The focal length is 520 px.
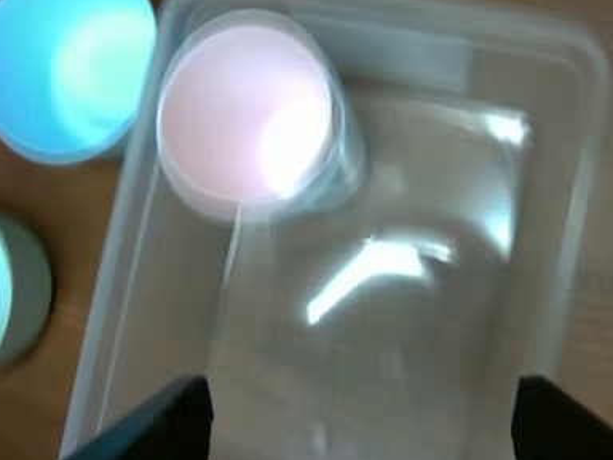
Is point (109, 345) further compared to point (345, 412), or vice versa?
point (345, 412)

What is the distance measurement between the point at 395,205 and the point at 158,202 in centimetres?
12.9

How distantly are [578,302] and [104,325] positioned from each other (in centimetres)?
23.6

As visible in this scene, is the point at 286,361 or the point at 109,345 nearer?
the point at 109,345

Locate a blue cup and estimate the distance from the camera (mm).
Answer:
(64, 56), 355 mm

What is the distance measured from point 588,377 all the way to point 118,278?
0.789ft

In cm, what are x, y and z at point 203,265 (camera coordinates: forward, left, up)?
(29.7, 5.7, -2.0)

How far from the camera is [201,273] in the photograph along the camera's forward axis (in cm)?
29.7

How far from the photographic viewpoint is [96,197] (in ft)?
1.163

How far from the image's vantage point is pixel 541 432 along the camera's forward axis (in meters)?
0.077

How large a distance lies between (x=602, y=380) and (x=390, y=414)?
0.116 meters

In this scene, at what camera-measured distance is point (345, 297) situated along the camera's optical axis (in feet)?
0.996

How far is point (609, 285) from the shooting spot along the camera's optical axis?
26.2 cm

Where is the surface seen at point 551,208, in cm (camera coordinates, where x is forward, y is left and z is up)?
(27.2, -13.4, 1.2)

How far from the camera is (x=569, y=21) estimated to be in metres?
0.272

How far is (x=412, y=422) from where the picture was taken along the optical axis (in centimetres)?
29.0

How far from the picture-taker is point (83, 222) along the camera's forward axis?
357mm

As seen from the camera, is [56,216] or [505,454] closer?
[505,454]
